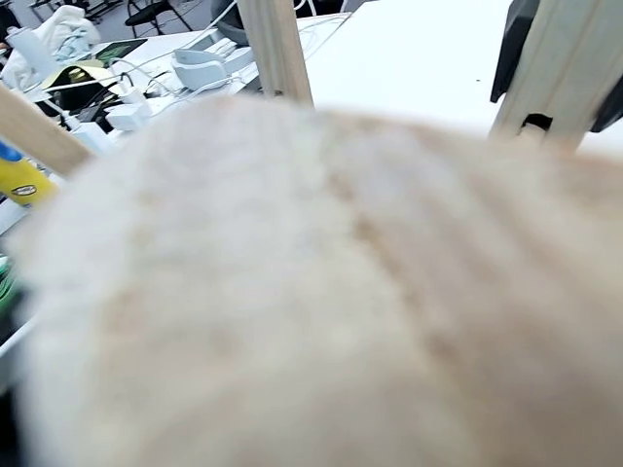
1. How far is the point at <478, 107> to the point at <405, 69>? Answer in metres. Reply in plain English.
Around 0.161 m, point to point.
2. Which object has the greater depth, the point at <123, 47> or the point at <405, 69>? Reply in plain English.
My answer is the point at <123, 47>.
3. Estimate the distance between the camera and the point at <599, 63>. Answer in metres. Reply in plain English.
About 0.104 m from the camera.
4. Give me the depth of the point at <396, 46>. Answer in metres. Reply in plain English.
About 0.525 m.
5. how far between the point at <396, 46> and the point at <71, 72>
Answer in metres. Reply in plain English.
0.865 m
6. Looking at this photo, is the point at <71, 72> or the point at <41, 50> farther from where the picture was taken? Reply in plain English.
The point at <41, 50> is more distant.
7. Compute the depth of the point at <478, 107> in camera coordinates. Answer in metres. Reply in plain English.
0.372 m from the camera.
